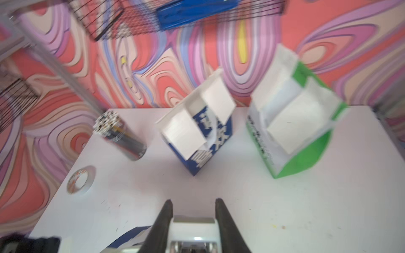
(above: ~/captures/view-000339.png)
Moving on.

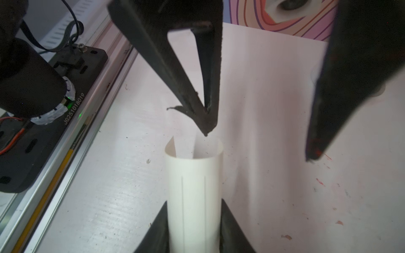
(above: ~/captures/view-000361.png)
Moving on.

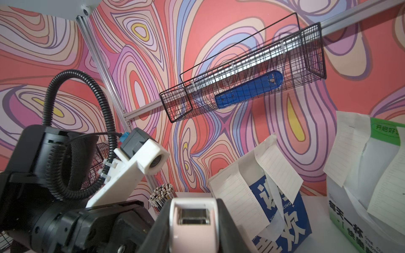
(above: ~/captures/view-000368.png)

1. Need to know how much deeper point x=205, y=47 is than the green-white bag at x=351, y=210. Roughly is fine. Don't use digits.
Twenty-one centimetres
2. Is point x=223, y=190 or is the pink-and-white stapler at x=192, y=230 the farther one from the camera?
Point x=223, y=190
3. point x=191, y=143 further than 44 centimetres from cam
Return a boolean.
True
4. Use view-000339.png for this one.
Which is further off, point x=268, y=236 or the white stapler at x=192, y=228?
Point x=268, y=236
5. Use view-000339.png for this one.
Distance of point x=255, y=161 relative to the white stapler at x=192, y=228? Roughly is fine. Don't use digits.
Forty-four centimetres
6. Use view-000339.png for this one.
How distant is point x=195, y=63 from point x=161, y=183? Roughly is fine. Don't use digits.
Forty-one centimetres
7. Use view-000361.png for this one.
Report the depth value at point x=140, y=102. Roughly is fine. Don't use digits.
Twenty-one centimetres
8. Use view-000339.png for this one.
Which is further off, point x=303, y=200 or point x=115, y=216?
Point x=115, y=216
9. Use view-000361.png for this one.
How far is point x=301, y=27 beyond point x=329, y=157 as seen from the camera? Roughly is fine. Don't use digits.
Fifteen centimetres
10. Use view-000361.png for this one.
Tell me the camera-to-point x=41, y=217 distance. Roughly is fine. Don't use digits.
Fourteen centimetres
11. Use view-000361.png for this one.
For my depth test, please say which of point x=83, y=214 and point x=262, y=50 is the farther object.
Point x=262, y=50
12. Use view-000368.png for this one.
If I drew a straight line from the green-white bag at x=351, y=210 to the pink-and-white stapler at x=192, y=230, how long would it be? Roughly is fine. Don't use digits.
Forty centimetres
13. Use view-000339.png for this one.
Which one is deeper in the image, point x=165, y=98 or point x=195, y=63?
Point x=165, y=98
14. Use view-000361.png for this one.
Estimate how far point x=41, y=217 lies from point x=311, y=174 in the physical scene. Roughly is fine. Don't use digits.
Thirty-one centimetres
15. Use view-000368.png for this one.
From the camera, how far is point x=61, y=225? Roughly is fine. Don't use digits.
Twelve centimetres
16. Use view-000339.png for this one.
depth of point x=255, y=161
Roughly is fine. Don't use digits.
Forty-six centimetres
